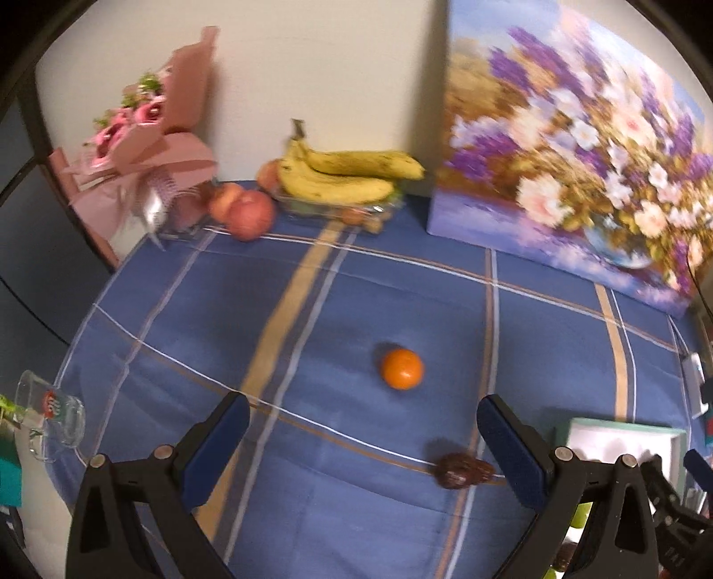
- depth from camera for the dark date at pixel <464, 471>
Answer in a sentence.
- That's 18.5 cm.
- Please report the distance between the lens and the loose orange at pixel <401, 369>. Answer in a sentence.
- It's about 23.6 cm away.
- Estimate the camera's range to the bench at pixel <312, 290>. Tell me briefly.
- Somewhere near 31.8 cm.
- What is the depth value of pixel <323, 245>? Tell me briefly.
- Around 36.2 cm.
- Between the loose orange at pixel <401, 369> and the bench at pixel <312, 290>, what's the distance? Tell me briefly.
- 14.5 cm or so.
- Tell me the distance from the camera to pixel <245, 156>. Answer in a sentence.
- The camera is 43.1 cm from pixel <245, 156>.
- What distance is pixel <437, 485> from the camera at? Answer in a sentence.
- It's 20.0 cm away.
